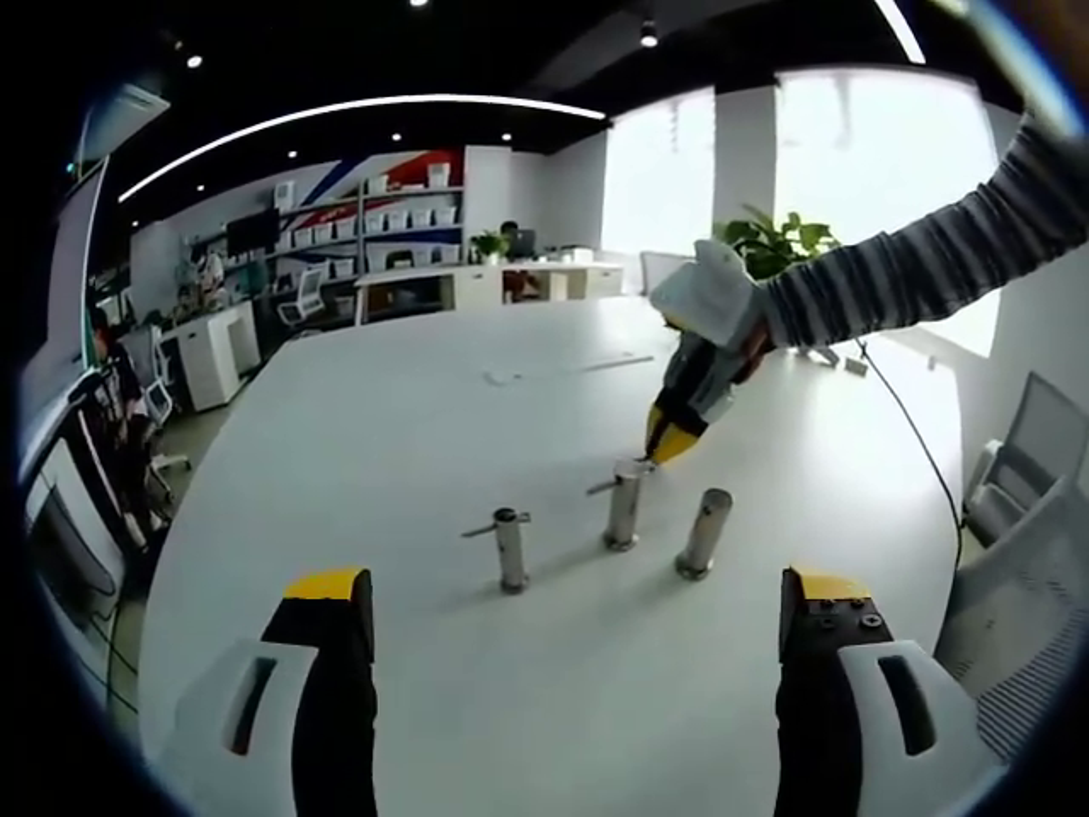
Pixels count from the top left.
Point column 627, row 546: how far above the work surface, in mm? ~0 mm
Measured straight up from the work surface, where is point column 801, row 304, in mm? ~172 mm
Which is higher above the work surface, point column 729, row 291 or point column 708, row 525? point column 729, row 291
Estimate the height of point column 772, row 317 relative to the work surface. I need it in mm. ~155 mm
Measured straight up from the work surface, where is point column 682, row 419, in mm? ~54 mm
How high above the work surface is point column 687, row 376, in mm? ~85 mm
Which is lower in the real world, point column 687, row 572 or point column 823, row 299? point column 687, row 572
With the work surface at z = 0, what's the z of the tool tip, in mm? ~90 mm
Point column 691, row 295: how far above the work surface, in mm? ~164 mm
